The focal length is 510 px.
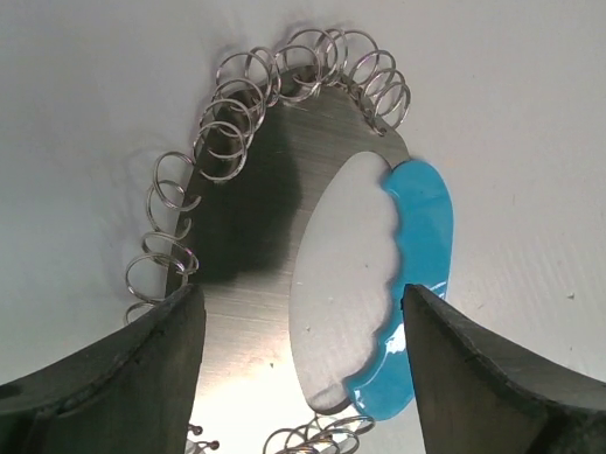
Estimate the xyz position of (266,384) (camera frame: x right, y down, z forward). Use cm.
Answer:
(-1.5, 6.6, 20.8)

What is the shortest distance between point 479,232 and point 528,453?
0.601 feet

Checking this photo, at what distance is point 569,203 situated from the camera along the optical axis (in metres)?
0.253

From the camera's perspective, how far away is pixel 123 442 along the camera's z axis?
0.274 ft

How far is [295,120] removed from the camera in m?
0.208

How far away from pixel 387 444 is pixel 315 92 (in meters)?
0.159

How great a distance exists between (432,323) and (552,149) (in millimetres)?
175

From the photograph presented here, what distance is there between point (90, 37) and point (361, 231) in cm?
12.9

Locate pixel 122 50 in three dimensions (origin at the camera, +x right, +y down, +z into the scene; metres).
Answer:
(-0.067, -0.065, 0.188)

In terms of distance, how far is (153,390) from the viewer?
0.099 metres

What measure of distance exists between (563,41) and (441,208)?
4.25 inches

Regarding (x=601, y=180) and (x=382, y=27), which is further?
(x=601, y=180)

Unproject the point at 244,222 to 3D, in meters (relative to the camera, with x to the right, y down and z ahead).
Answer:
(-0.023, -0.002, 0.203)

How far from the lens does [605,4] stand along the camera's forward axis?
25.5 cm

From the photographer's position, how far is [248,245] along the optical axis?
20.4 cm

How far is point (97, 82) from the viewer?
0.610 ft

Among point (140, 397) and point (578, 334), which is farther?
point (578, 334)

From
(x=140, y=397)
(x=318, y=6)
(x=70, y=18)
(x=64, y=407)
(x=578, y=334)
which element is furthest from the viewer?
(x=578, y=334)

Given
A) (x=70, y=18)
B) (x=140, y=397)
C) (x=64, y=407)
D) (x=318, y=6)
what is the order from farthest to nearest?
1. (x=318, y=6)
2. (x=70, y=18)
3. (x=140, y=397)
4. (x=64, y=407)

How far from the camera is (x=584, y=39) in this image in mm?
251

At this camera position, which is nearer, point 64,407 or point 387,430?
point 64,407

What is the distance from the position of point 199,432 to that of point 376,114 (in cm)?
15.1

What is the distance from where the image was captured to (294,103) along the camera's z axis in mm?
208
